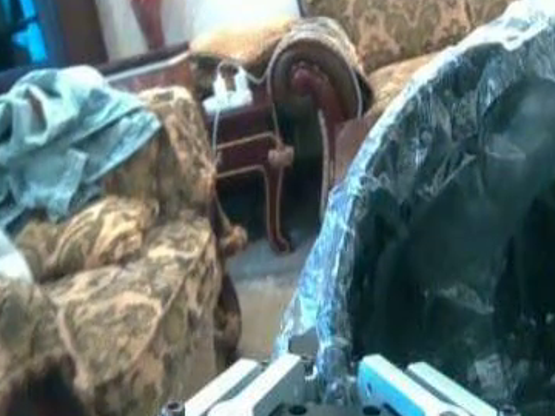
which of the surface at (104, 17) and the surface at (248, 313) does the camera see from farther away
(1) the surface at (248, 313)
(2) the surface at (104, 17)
(2) the surface at (104, 17)
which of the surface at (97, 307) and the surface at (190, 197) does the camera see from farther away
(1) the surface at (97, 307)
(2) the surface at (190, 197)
(2) the surface at (190, 197)
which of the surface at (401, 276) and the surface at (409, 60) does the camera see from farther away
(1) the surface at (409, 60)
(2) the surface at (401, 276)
(1) the surface at (409, 60)
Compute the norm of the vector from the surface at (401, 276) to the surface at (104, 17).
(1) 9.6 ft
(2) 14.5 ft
(1) 9.6 ft
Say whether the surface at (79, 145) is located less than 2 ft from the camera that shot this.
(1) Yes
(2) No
(2) No
